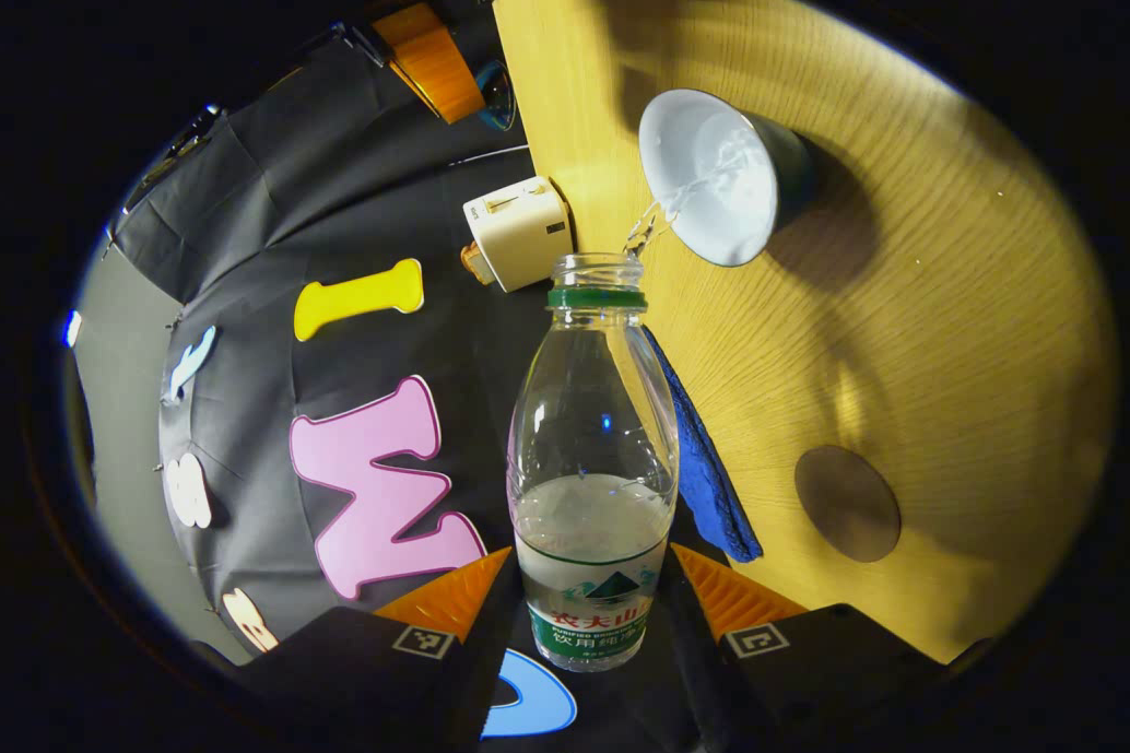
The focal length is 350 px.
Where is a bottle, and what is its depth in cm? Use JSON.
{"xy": [593, 430], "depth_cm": 9.4}
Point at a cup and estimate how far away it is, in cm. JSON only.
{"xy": [701, 137], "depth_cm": 7.5}
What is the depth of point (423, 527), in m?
0.418
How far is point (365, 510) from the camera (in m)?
0.414
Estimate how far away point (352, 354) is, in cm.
52.4
